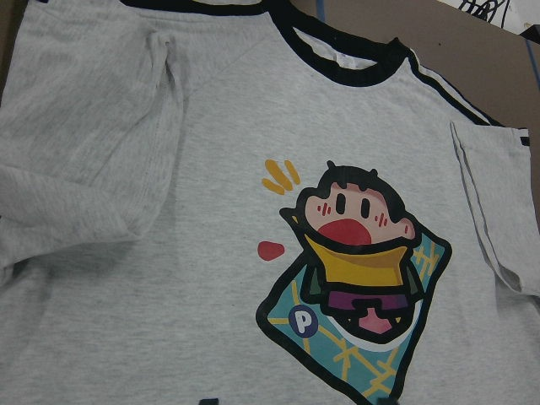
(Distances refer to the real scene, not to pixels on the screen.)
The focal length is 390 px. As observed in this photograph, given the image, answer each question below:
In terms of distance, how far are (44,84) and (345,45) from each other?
0.296 metres

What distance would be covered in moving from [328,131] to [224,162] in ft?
0.382

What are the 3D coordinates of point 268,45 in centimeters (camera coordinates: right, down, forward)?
(-0.2, -15.3, 37.6)

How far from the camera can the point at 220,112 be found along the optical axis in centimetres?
33.1

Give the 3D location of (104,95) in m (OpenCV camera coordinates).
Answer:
(-0.123, -0.081, 0.291)

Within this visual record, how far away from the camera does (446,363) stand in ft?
1.162

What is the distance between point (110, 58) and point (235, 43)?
113 millimetres

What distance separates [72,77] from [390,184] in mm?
294

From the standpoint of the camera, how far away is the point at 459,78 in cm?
50.7

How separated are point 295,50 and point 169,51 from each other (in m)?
0.127

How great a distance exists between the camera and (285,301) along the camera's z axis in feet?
0.998

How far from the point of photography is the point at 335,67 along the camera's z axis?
405 mm

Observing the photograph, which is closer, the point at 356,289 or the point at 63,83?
the point at 63,83

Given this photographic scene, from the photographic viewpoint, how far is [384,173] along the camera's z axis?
0.393 meters

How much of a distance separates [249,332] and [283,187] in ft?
0.399

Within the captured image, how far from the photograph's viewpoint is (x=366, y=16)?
45.9 cm

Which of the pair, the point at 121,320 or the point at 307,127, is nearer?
the point at 121,320

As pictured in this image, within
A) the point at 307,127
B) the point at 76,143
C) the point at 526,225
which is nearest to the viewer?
the point at 76,143

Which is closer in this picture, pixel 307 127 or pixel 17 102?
pixel 17 102

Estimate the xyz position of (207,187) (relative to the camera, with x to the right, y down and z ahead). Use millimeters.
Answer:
(-49, -13, 304)

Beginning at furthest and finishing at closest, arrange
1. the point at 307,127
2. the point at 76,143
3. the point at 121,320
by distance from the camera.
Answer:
the point at 307,127 → the point at 76,143 → the point at 121,320

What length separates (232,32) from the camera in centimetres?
36.1

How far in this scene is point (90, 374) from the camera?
0.770 feet
